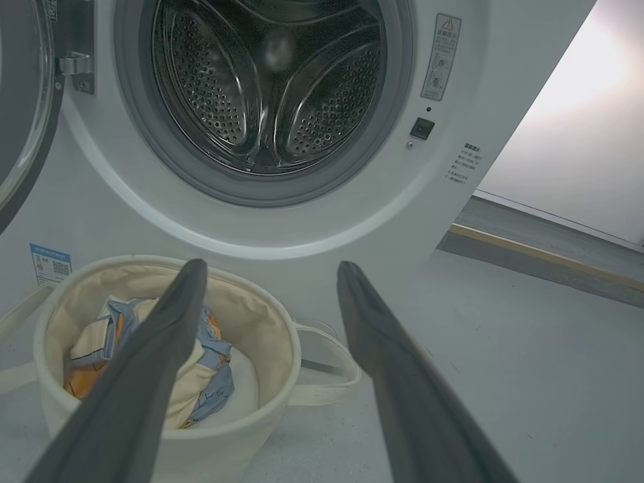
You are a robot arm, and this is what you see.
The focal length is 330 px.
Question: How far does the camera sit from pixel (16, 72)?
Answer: ~8.7 in

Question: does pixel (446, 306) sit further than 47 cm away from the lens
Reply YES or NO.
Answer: YES

